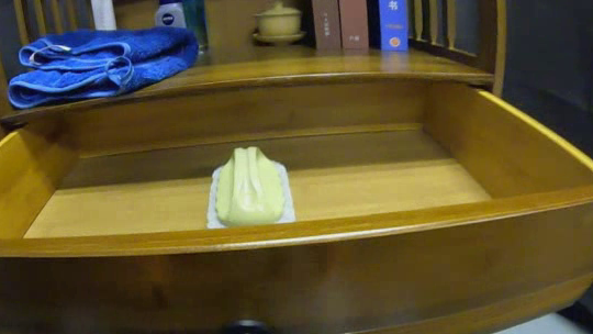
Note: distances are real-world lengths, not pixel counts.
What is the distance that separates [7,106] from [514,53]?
3.349ft

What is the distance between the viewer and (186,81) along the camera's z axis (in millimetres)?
323

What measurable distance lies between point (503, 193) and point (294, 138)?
25.9 centimetres

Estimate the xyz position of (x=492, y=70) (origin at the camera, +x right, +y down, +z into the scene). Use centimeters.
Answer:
(20.8, -11.9, 32.6)

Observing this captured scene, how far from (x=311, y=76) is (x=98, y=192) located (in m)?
0.268

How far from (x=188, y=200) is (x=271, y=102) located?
0.558 ft

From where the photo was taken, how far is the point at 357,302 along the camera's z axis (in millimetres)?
146

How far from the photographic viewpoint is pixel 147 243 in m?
0.125

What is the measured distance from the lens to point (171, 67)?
1.177 ft

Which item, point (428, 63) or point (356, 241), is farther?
point (428, 63)

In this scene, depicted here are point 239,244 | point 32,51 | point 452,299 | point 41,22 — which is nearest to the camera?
point 239,244

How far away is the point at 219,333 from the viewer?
0.147 m

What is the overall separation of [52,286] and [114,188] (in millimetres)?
258

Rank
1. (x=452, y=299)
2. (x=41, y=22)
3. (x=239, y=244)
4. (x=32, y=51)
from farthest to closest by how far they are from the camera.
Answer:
(x=41, y=22) > (x=32, y=51) > (x=452, y=299) > (x=239, y=244)

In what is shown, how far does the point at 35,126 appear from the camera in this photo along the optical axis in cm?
32.4

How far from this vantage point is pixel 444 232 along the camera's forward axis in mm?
133

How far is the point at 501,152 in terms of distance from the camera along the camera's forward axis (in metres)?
0.307

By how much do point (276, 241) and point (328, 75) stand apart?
23.1cm

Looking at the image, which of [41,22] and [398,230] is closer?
[398,230]

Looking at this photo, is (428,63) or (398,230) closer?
(398,230)

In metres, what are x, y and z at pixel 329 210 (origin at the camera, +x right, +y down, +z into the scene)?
(0.031, 0.045, 0.325)

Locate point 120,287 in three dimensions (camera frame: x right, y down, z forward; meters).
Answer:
(-0.072, 0.057, 0.128)

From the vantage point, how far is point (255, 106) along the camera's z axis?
0.426 m
